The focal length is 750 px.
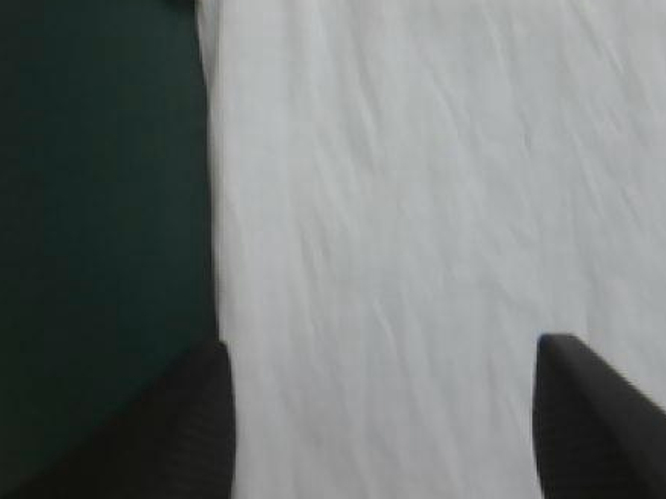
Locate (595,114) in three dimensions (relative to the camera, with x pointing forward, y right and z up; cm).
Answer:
(23.1, 8.3, 4.2)

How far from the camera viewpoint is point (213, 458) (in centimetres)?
11.0

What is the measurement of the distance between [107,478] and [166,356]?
4.91 inches

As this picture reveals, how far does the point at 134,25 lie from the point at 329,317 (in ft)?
0.33

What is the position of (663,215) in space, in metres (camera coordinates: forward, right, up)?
(0.230, 0.103, 0.011)

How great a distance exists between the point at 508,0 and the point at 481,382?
0.12m

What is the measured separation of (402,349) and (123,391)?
7.5 centimetres

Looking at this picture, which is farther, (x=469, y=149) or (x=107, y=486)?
(x=469, y=149)

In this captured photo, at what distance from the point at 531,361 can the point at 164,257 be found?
10.8 cm

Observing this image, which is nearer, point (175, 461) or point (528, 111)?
point (175, 461)

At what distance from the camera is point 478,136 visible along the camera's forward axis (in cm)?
22.5

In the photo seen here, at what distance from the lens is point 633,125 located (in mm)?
232

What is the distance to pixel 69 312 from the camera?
203 mm

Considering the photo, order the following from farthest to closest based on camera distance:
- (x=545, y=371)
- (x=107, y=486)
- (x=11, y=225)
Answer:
1. (x=11, y=225)
2. (x=545, y=371)
3. (x=107, y=486)

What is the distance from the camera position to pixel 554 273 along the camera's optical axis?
22.2 cm

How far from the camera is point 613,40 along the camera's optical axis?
9.24 inches

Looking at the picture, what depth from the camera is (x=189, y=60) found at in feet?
0.71

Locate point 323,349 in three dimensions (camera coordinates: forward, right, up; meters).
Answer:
(0.210, -0.003, -0.027)

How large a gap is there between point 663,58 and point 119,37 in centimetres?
16.9

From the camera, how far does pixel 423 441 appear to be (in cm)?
21.2

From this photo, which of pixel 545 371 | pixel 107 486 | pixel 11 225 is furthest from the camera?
pixel 11 225

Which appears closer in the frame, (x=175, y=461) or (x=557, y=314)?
(x=175, y=461)

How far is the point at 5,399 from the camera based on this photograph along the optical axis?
198mm
